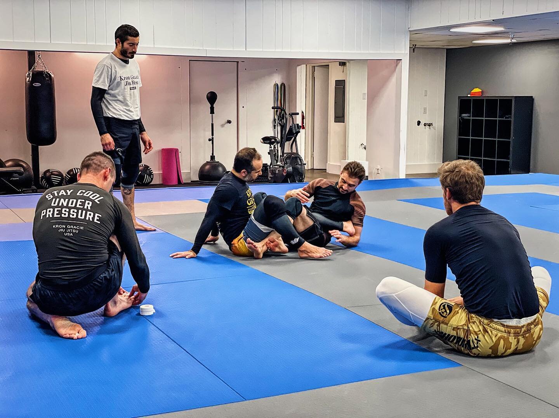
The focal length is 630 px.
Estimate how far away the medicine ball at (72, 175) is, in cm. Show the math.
Edge pixels: (72, 168), (72, 184)
Physical size: about 26.1 cm
Size in the image = 184 - 168 = 16 px
Distance from the camera = focal length * physical size / size in the image = 630 * 26.1 / 16 = 1027.7 cm
